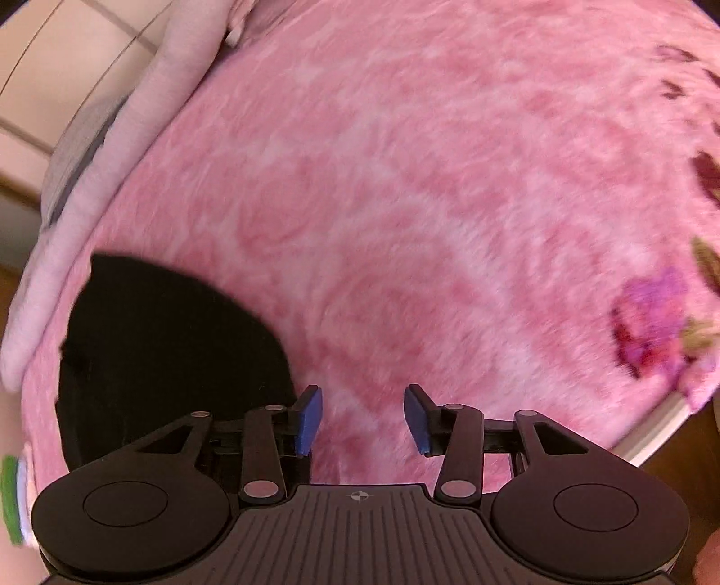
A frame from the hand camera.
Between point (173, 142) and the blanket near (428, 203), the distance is 521 millimetres.
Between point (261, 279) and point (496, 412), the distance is 201 millimetres.
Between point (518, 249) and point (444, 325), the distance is 61 millimetres.
